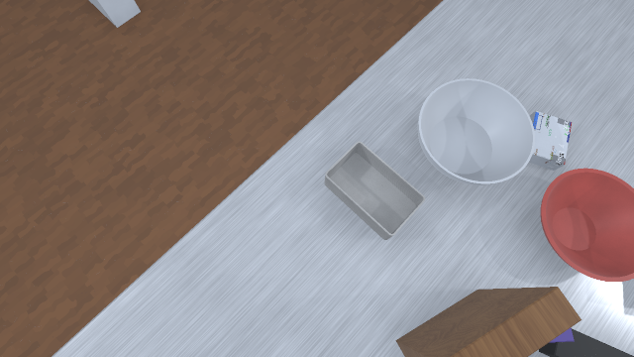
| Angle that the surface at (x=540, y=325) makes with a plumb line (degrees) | 90° |
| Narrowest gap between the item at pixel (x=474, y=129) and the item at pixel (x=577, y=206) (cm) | 3 centimeters |
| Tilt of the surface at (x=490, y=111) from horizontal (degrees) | 56° |
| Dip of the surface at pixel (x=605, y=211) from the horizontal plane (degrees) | 45° |
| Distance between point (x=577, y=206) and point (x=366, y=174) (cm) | 23 centimeters |
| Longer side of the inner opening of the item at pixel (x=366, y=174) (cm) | 9 centimeters |
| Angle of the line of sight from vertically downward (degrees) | 18° |
